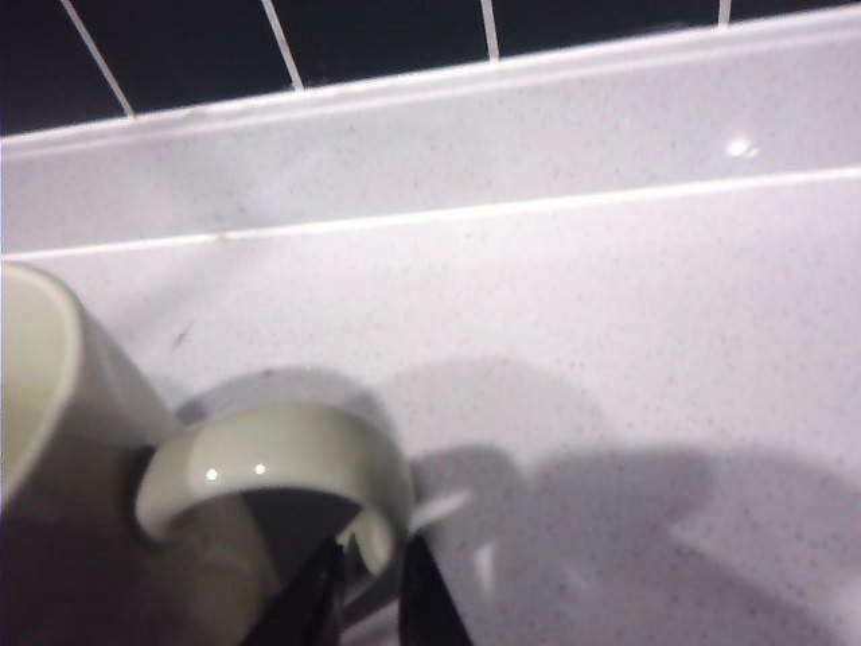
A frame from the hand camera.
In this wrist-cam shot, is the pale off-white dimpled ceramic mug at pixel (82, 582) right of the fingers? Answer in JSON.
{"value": false}

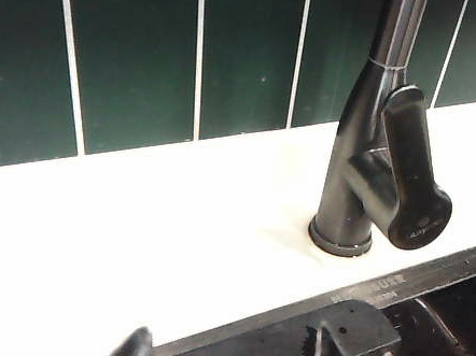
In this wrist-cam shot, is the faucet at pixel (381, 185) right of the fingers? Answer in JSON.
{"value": true}

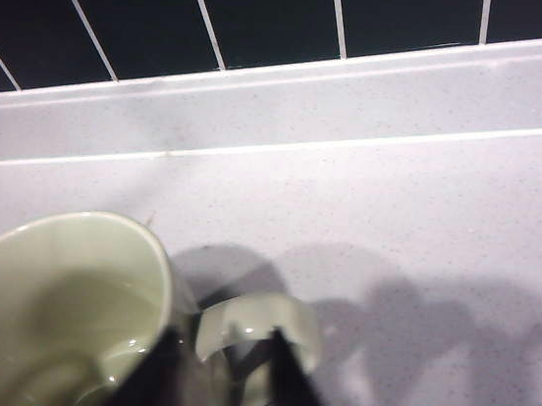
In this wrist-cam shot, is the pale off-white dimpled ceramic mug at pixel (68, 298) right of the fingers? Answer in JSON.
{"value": false}

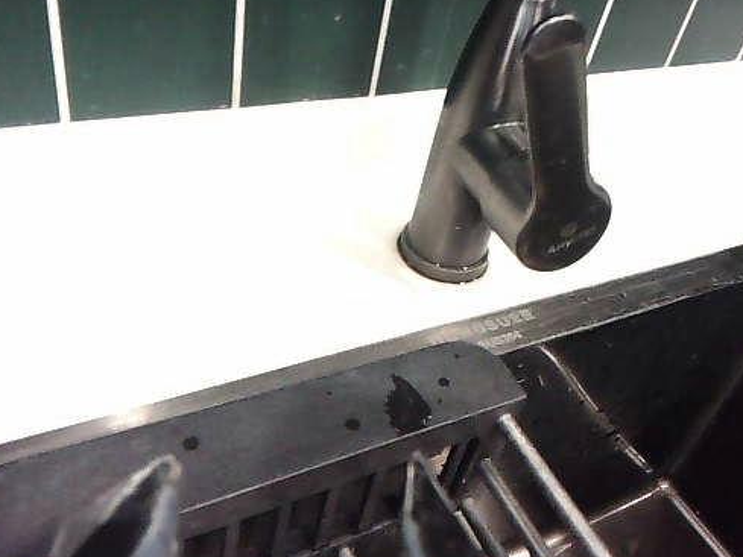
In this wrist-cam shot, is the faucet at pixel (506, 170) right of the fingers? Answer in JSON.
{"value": true}

